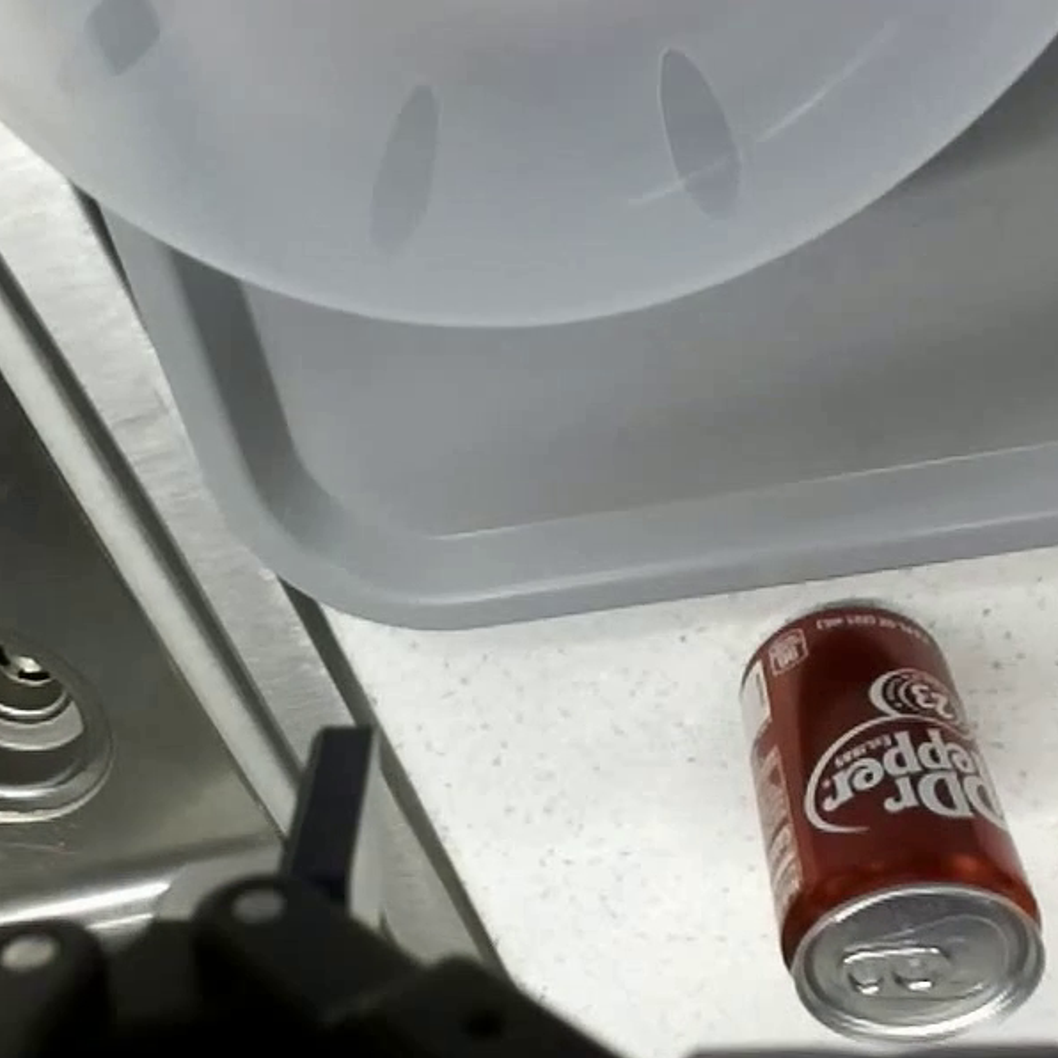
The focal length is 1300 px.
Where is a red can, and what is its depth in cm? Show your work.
Location: (902, 893)
Edge pixels: (770, 861), (993, 784)
Apparent size = sqrt((993 - 770)^2 + (861 - 784)^2) = 236 px
Physical size: about 5.5 cm
Depth = focal length * physical size / apparent size = 1300 * 5.5 / 236 = 30.3 cm
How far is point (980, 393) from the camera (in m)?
0.315
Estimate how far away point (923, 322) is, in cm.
30.5
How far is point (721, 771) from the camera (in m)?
0.396
